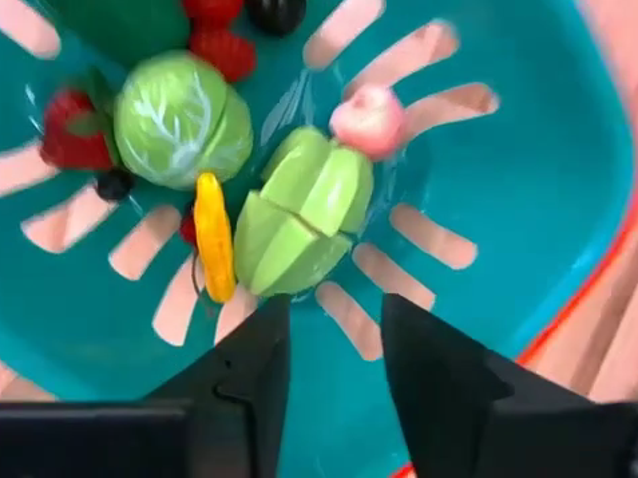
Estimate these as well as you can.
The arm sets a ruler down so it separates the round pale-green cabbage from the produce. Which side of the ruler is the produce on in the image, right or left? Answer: right
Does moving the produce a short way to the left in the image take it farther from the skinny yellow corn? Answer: no
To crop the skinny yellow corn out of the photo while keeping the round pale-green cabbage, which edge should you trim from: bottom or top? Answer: bottom
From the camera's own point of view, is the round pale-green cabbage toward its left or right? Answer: left
